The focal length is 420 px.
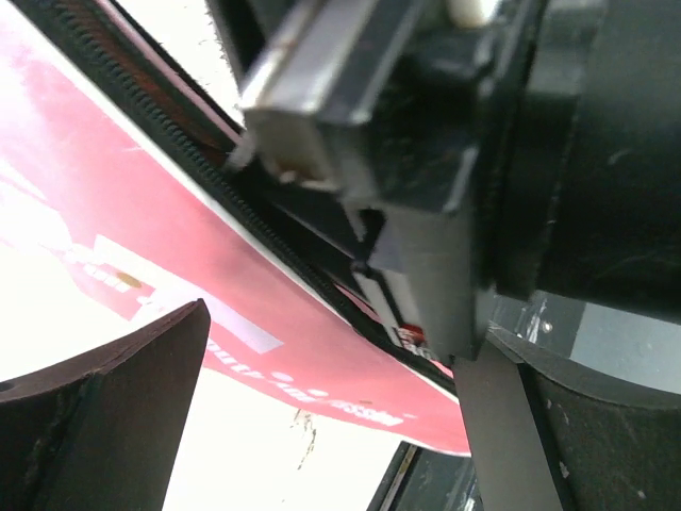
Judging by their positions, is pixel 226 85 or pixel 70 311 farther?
pixel 226 85

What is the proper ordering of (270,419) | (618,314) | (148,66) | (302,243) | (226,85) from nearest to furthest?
1. (148,66)
2. (302,243)
3. (270,419)
4. (226,85)
5. (618,314)

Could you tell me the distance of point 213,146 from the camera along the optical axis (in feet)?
0.363

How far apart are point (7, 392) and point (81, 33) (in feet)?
0.241

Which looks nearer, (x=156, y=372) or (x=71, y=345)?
(x=156, y=372)

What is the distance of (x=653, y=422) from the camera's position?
50 mm

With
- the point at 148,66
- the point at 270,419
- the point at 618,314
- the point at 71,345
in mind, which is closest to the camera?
the point at 148,66

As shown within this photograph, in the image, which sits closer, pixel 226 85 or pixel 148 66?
pixel 148 66

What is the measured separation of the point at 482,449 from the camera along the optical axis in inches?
4.37

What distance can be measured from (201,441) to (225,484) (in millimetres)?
33

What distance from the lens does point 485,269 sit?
0.063 m

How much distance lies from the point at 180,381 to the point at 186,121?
7.5 cm

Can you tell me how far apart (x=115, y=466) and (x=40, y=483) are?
22 millimetres

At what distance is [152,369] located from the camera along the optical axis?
0.353 ft

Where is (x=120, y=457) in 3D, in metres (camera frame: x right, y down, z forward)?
(-0.050, 0.044, 0.092)

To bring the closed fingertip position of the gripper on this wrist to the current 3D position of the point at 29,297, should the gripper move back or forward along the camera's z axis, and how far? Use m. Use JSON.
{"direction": "forward", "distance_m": 0.096}

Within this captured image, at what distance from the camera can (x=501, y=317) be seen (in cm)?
42.1

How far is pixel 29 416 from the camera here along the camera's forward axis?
6.6 centimetres

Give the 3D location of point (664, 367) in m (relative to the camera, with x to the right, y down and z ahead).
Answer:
(0.409, 0.137, 0.525)

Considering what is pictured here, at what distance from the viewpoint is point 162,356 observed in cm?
11.3

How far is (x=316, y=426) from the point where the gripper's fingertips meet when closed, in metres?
0.194

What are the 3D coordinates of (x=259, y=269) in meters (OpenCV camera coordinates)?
(-0.027, 0.003, 0.135)

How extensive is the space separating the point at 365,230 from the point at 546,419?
48 millimetres

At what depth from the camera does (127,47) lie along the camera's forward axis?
0.312ft

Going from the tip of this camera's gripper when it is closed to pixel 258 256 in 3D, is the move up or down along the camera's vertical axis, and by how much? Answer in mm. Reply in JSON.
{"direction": "up", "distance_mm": 20}

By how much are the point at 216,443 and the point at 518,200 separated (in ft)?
0.917

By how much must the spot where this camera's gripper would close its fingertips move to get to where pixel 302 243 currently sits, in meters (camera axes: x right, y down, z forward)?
(-0.005, -0.024, -0.027)
